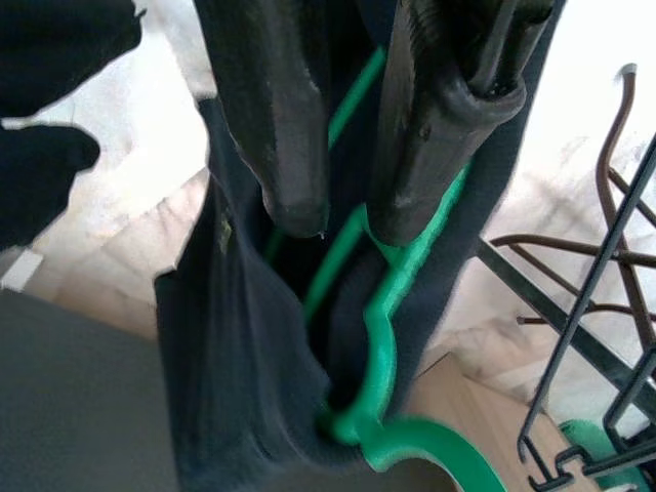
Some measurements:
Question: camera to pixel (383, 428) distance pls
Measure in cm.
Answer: 8.6 centimetres

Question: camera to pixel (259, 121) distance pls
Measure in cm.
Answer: 6.2 centimetres

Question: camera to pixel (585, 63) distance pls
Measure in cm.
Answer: 82.9 centimetres

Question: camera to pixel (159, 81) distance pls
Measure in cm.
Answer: 73.9 centimetres

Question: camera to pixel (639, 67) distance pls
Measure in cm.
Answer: 85.4 centimetres

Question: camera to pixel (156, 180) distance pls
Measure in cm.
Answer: 84.7 centimetres

